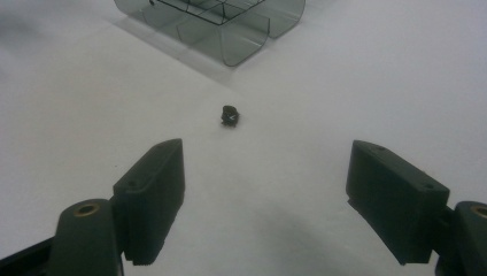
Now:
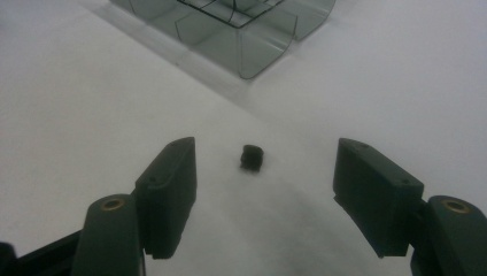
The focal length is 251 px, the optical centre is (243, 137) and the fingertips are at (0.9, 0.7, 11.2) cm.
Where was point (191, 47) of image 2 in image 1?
[189, 46]
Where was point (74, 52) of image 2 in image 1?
[99, 53]
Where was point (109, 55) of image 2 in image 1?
[126, 54]
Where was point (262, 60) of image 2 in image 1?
[242, 52]
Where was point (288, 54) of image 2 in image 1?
[266, 48]
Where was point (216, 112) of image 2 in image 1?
[207, 91]
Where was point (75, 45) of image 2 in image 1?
[100, 48]
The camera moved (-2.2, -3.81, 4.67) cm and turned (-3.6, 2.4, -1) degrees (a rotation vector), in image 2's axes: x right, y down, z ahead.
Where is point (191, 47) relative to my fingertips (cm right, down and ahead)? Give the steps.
Match in image 1: (189, 46)
Lens distortion: small
With the camera's turn undone = (189, 46) rotated by (3.6, -2.4, 1) degrees = (178, 26)
Parallax in y = 26 - 47 = -21 px
Pixels from centre = 26 - 137 = -111 px
Depth = (focal length × move down - pixels from centre × move ahead) / parallax = (251 × (-3.81) - (-111) × 4.67) / (-21) = (-956.31 - (-518.37)) / (-21) = -437.94 / (-21) = 20.9 cm
Right of the camera = (x - centre x) × depth / focal length = (191 - 243) × 20.9 / 251 = -4.3 cm
Down from the camera = (y - centre y) × depth / focal length = (47 - 137) × 20.9 / 251 = -7.5 cm
Offset = (right, down, depth) - fingertips = (-4.3, -7.5, 20.9) - (0.9, 0.7, 11.2) = (-5.2, -8.2, 9.7) cm
Between the fingers? no
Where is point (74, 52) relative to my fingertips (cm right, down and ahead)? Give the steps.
Match in image 1: (99, 53)
Lens distortion: small
With the camera's turn undone = (99, 53) rotated by (3.6, -2.4, 1) degrees = (83, 30)
Parallax in y = 30 - 52 = -22 px
Pixels from centre = 30 - 137 = -107 px
Depth = (focal length × move down - pixels from centre × move ahead) / parallax = (251 × (-3.81) - (-107) × 4.67) / (-22) = (-956.31 - (-499.69)) / (-22) = -456.62 / (-22) = 20.8 cm
Right of the camera ≈ -14.2 cm
Down from the camera ≈ -7.1 cm
Offset = (right, down, depth) - fingertips = (-14.2, -7.1, 20.8) - (0.9, 0.7, 11.2) = (-15.1, -7.8, 9.6) cm
Between the fingers? no
